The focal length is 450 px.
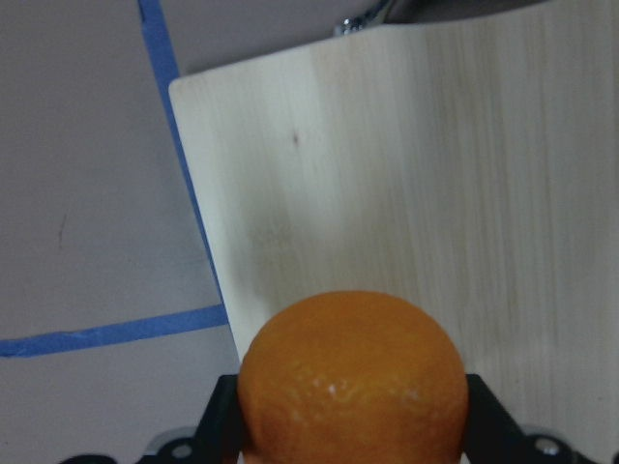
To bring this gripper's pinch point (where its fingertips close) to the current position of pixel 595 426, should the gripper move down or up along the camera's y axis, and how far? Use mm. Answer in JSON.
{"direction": "down", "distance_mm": 20}

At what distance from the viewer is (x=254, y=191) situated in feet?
0.570

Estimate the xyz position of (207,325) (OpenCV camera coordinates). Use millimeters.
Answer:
(-47, 41, 202)

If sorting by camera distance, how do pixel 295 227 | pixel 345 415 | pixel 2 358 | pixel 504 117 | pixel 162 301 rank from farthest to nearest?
pixel 2 358 → pixel 162 301 → pixel 295 227 → pixel 504 117 → pixel 345 415

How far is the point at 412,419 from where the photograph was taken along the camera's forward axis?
121 mm

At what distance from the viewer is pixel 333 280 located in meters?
0.178

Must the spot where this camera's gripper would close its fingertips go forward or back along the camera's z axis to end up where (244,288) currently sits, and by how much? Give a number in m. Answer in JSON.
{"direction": "forward", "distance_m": 0.025}

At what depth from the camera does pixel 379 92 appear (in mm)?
158

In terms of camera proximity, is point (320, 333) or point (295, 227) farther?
point (295, 227)

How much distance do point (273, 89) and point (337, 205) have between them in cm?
4.8

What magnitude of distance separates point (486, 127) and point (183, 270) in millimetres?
135

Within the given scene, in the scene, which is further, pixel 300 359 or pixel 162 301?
pixel 162 301

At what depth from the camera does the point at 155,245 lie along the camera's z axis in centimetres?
19.5

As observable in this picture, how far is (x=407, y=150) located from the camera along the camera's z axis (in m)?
0.162

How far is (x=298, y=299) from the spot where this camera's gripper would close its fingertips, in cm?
4.2

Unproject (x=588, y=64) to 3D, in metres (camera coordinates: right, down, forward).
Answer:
(0.091, -0.056, 0.147)

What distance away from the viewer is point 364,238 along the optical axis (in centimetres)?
17.2

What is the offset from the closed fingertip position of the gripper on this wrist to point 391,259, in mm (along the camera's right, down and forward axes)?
(18, -48, 12)

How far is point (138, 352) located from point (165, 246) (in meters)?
0.056

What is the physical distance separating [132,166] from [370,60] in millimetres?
105

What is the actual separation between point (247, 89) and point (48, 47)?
0.085 metres

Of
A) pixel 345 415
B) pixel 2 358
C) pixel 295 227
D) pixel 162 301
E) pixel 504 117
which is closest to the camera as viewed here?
pixel 345 415

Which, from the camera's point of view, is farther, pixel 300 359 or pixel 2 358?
pixel 2 358

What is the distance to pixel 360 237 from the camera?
0.172 meters

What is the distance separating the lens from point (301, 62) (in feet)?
0.523

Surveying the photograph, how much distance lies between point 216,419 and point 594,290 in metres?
0.140

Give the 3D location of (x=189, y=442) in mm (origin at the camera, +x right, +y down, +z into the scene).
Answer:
(-30, 50, 108)
